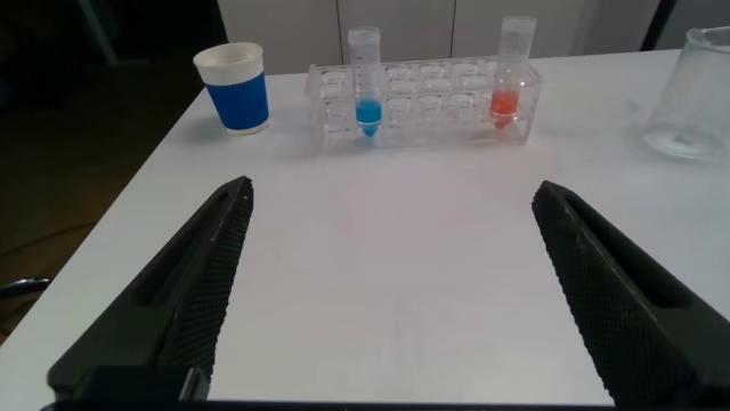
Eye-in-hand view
The estimated length of the cup near (236, 103) is 10.7 centimetres.
The span of the cup near (236, 103) from edge to edge is 6.3 centimetres.
In this image, the depth of the cup near (236, 103) is roughly 42.9 centimetres.
